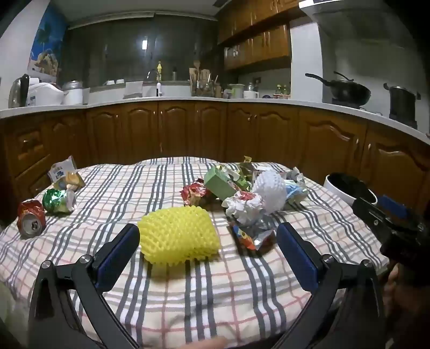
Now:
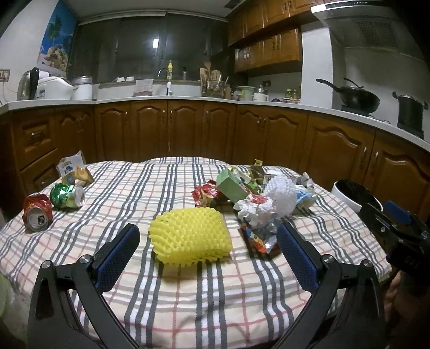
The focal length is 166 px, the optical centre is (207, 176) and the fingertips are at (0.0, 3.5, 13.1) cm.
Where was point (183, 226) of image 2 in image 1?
[168, 226]
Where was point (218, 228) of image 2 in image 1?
[204, 226]
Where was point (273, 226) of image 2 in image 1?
[262, 222]
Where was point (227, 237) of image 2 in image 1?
[215, 235]
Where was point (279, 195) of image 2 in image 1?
[268, 191]
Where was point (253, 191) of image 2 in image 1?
[242, 187]
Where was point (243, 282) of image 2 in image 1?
[232, 280]
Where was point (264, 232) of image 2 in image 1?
[254, 229]
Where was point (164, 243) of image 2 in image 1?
[149, 243]
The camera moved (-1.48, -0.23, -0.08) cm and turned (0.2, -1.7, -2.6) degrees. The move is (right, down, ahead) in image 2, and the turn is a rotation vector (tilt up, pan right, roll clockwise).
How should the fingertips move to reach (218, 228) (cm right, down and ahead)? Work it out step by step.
Same point in image 1: (204, 226)
Lens distortion: small
Corrected for the turn = (204, 226) rotated by (-0.2, 1.7, 2.6) degrees = (207, 227)
Parallax in x = 207 - 218 = -11 px
Pixels from centre = 207 - 207 = 0 px
Depth = (focal length × move right - pixels from centre × move ahead) / parallax = (166 × (-1.48) - 0 × (-0.08)) / (-11) = (-245.68 - 0) / (-11) = -245.68 / (-11) = 22.3 cm
Right of the camera ≈ 1.5 cm
Down from the camera ≈ 7.3 cm
Offset = (right, down, depth) - fingertips = (1.5, 7.3, 22.3) - (0.0, 3.5, 13.1) = (1.5, 3.8, 9.2) cm
Between the fingers? no
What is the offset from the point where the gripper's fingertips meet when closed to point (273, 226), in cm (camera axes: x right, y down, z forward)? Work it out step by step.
Same point in image 1: (262, 222)
Lens distortion: small
Corrected for the turn = (262, 222) rotated by (-0.2, 1.7, 2.6) degrees = (265, 226)
Parallax in x = 265 - 273 = -8 px, too small to triangulate
Estimated depth ≈ 24.5 cm
Right of the camera ≈ 10.8 cm
Down from the camera ≈ 8.0 cm
Offset = (right, down, depth) - fingertips = (10.8, 8.0, 24.5) - (0.0, 3.5, 13.1) = (10.8, 4.5, 11.4) cm
Between the fingers? no
